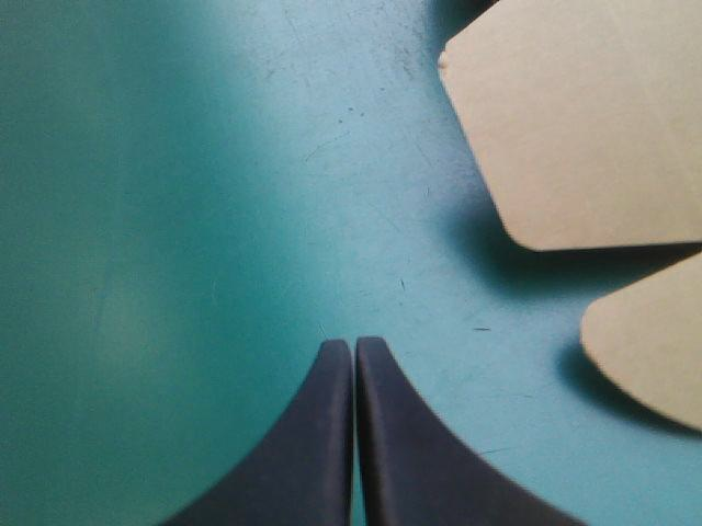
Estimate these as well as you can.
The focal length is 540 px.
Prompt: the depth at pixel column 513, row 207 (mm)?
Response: Depth: 242 mm.

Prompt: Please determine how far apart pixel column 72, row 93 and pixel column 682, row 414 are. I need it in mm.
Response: It comes to 406 mm.

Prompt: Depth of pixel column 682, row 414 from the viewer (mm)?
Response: 226 mm, roughly.

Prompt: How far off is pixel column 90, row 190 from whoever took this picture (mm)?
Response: It's 338 mm away.

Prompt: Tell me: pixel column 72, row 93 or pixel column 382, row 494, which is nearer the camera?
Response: The nearer one is pixel column 382, row 494.

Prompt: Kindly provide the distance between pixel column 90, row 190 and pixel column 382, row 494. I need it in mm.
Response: Best guess: 324 mm.

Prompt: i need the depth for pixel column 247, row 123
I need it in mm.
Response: The depth is 353 mm.

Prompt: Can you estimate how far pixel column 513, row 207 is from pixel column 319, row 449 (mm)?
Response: They're about 189 mm apart.

